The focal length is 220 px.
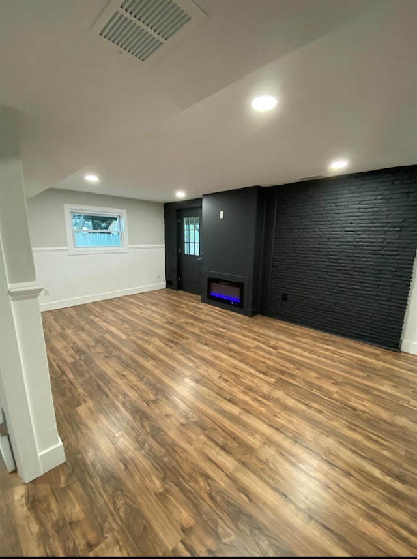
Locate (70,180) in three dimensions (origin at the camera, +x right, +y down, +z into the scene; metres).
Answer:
(-2.15, -1.54, 3.41)

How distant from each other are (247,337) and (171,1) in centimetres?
318

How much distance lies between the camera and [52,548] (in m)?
1.03

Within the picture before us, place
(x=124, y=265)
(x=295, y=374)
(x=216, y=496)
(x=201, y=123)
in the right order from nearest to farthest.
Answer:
1. (x=216, y=496)
2. (x=201, y=123)
3. (x=295, y=374)
4. (x=124, y=265)

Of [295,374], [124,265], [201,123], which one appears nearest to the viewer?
[201,123]

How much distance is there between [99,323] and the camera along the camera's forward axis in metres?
3.69

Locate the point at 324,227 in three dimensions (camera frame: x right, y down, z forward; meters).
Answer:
(1.77, -0.79, 3.34)

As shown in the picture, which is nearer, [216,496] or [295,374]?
[216,496]

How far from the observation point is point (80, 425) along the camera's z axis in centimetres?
171

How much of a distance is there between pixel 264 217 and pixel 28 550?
4.23 meters

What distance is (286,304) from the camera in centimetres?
388

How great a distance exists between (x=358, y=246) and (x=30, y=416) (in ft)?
12.6

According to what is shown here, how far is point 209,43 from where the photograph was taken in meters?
0.77

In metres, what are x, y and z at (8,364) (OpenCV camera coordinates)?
(-1.10, 0.47, 1.21)

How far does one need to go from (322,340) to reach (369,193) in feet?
6.93

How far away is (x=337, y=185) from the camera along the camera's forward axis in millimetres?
3158

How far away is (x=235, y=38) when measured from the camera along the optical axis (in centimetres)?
76

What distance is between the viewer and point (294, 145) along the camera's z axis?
2023 mm

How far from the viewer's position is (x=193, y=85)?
3.24 feet

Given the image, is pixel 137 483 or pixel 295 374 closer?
pixel 137 483

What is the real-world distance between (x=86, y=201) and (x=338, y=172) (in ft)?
14.9

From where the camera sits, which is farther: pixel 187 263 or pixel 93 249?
pixel 187 263

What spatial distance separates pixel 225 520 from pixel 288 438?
71cm
